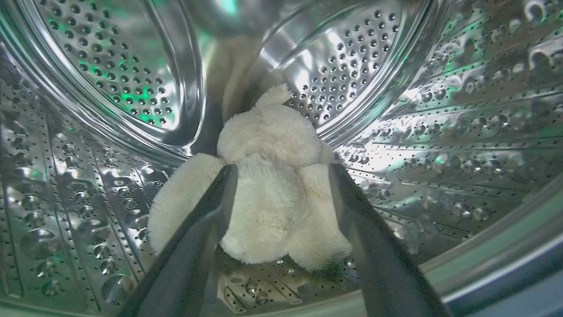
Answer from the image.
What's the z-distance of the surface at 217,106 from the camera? 33.6 centimeters from the camera.
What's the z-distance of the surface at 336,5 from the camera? 30.5 centimeters from the camera.
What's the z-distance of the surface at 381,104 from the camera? 33.1 centimeters from the camera.
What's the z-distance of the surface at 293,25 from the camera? 31.7 centimeters from the camera.
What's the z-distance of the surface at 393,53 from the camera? 31.8 centimeters from the camera.
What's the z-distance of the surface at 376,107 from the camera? 33.4 centimeters from the camera.
